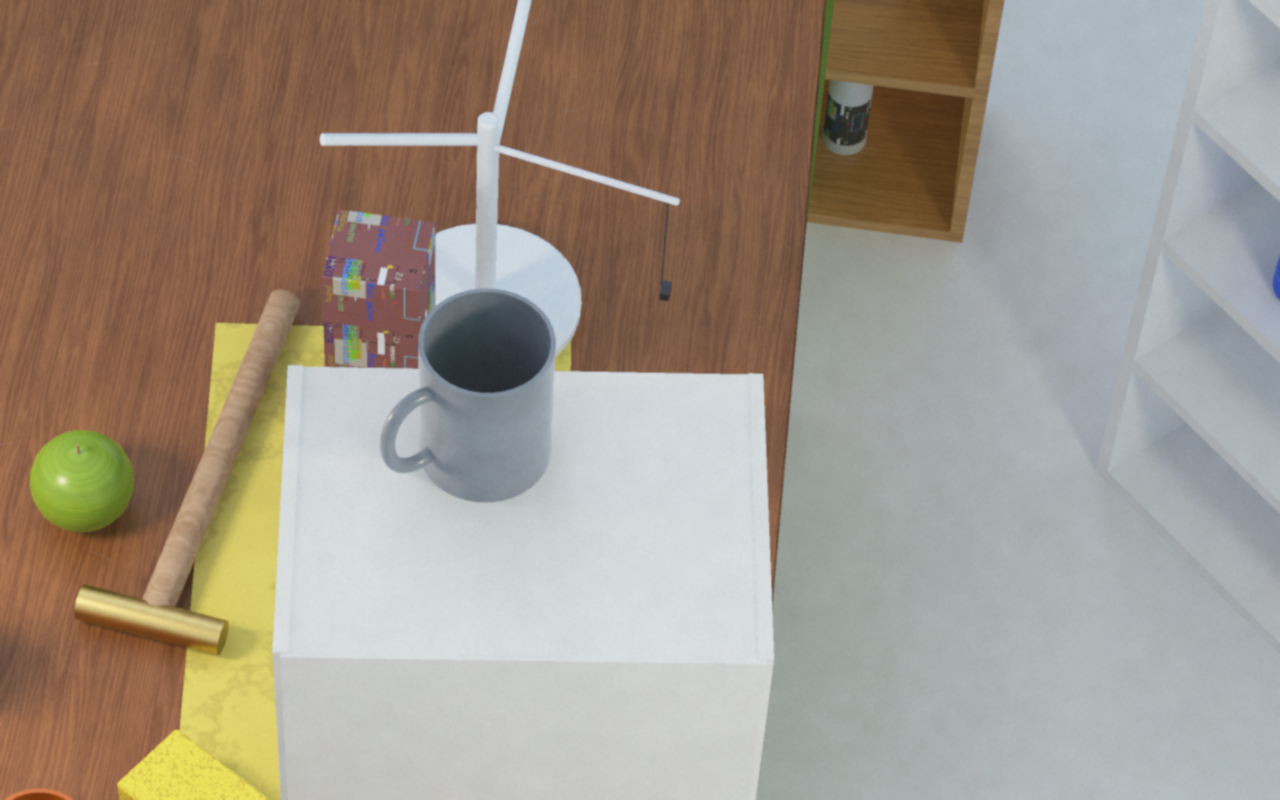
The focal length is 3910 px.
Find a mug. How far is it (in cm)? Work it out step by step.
Location: (477, 426)
Endpoints: (447, 492), (522, 296)
Size in pixels = √((522 − 447)² + (492 − 296)²) = 210 px
Real size ≈ 13.6 cm
Distance from the camera = focal length × real size ÷ size in pixels = 3910 × 13.6 ÷ 210 = 253.2 cm
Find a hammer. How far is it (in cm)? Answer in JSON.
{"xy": [198, 507], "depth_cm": 291.9}
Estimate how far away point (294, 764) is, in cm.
248.9
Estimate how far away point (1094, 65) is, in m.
4.298
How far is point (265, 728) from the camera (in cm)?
283.5
